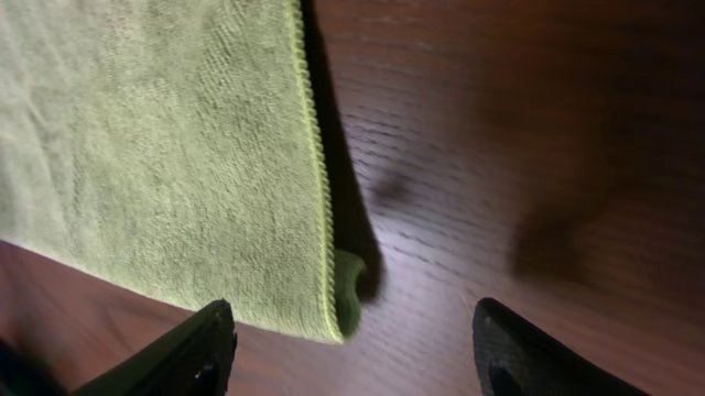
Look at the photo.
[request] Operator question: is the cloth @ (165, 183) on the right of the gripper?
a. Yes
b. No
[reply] b. No
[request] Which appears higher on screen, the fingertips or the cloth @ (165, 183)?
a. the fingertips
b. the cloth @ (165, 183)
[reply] b. the cloth @ (165, 183)
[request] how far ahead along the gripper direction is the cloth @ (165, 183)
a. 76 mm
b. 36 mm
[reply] a. 76 mm
